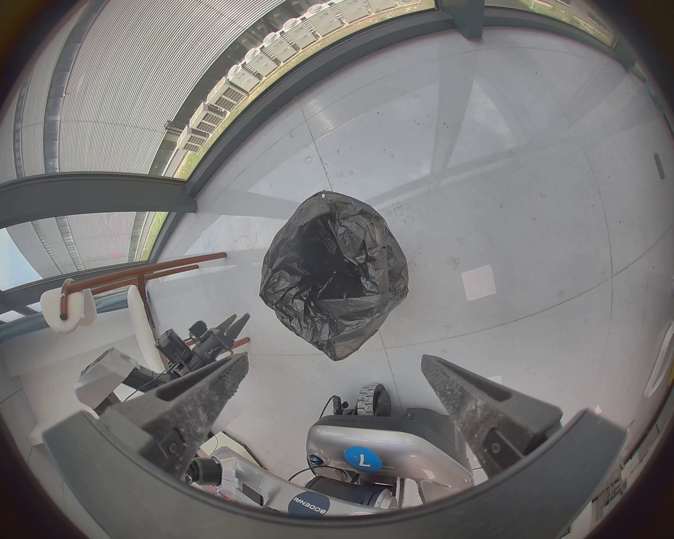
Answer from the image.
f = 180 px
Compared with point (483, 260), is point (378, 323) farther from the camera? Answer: no
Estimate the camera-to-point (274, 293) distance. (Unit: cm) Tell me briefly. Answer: Seen from the camera, point (274, 293) lies at a depth of 32.5 cm.
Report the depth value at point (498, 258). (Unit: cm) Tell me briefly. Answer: Looking through the camera, point (498, 258) is about 35.9 cm away.
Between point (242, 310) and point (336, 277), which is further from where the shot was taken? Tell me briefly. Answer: Looking at point (336, 277) and point (242, 310), the one further back is point (242, 310).
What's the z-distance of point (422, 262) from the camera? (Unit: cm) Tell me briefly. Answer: From where the picture was taken, point (422, 262) is about 44.5 cm away.
